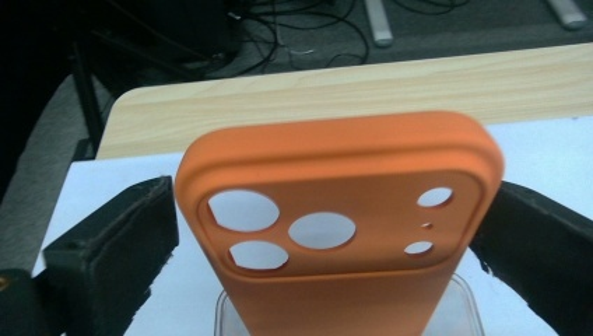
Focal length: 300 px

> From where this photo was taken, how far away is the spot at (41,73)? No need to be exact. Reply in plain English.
96 cm or so.
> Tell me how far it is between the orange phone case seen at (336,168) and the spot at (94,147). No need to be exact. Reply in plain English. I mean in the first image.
roughly 125 cm
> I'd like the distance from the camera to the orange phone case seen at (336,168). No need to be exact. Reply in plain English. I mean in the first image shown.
Close to 5 cm.
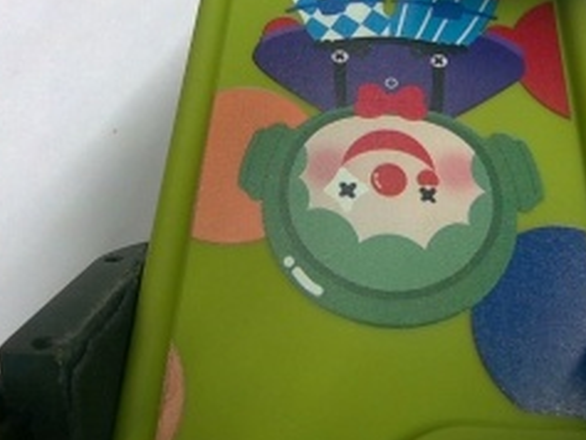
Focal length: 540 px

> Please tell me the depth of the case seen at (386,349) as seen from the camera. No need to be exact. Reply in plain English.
It's roughly 7 cm from the lens.
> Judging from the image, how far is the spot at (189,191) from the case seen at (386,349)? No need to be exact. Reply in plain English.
The distance is about 4 cm.
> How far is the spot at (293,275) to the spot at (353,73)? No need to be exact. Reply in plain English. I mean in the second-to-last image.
26 cm or so.
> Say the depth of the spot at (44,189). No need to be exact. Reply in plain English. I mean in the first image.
The camera is 110 cm from the spot at (44,189).
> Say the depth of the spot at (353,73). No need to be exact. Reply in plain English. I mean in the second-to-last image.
Estimated at 30 cm.
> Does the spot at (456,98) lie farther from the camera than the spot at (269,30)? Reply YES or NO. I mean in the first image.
NO
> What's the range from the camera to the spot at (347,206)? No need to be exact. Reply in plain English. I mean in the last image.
Approximately 8 cm.
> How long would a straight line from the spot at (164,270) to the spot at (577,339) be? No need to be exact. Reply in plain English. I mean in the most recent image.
About 6 cm, straight-line.
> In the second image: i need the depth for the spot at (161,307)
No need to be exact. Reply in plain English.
About 7 cm.
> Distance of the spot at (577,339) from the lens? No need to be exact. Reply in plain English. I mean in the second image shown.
The camera is 7 cm from the spot at (577,339).
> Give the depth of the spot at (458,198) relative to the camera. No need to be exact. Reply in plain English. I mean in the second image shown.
Somewhere near 8 cm.
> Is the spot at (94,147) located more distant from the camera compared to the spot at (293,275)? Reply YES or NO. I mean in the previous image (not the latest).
YES
